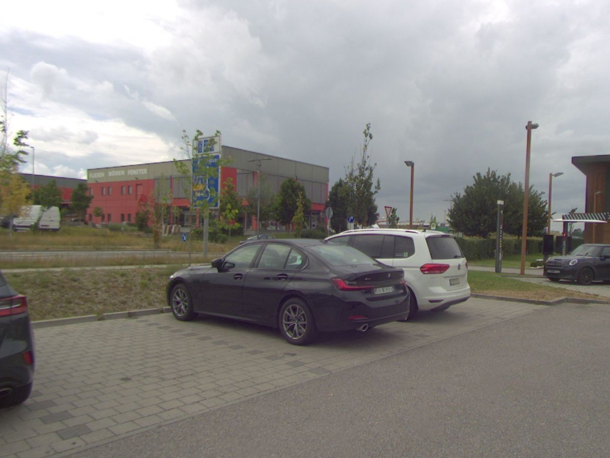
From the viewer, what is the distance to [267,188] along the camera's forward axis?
5689cm

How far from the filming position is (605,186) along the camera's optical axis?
1678 inches

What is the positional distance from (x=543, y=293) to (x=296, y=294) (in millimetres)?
8097

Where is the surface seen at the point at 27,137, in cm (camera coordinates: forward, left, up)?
(1132, 624, 197)

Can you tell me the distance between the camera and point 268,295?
6.93 metres

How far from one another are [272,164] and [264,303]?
2513 inches

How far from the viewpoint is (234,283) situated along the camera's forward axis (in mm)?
7438

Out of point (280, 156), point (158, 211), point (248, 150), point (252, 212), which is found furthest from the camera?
point (280, 156)

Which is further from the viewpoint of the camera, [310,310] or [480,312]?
[480,312]

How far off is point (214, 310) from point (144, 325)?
117cm

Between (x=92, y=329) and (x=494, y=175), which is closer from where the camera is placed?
(x=92, y=329)

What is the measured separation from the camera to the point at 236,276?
24.8 feet

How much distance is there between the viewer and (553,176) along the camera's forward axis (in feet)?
97.6

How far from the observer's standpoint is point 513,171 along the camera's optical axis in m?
34.0

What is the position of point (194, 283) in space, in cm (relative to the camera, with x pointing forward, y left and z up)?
(817, 186, -89)

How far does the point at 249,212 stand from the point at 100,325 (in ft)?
165

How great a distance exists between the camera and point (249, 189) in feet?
187

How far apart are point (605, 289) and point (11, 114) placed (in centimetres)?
1681

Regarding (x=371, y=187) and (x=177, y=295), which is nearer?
(x=177, y=295)

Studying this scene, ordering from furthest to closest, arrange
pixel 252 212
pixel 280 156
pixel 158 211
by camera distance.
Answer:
pixel 280 156 > pixel 252 212 > pixel 158 211

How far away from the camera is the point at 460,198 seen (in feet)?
115

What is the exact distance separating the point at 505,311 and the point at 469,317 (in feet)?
4.12

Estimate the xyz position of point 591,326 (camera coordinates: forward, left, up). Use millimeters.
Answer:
(7570, -4895, -1603)
